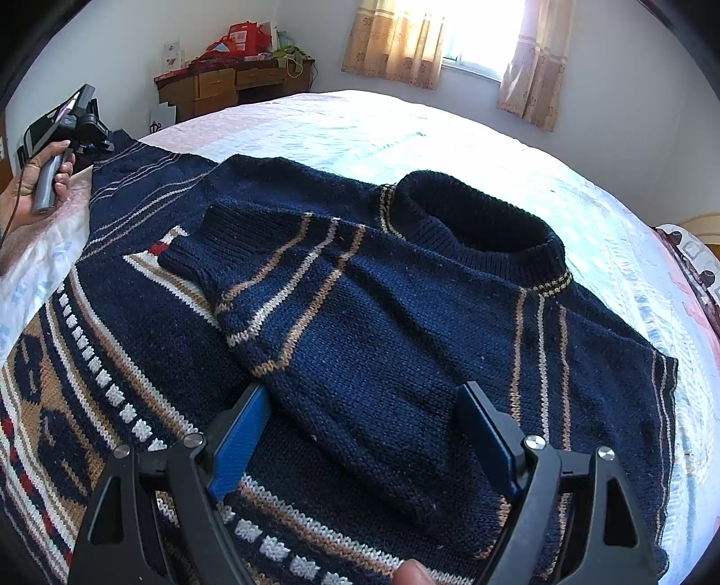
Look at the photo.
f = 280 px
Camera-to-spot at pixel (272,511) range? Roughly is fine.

approximately 3 inches

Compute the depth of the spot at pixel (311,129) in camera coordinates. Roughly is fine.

approximately 16 inches

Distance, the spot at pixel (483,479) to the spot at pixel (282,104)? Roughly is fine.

approximately 32 inches

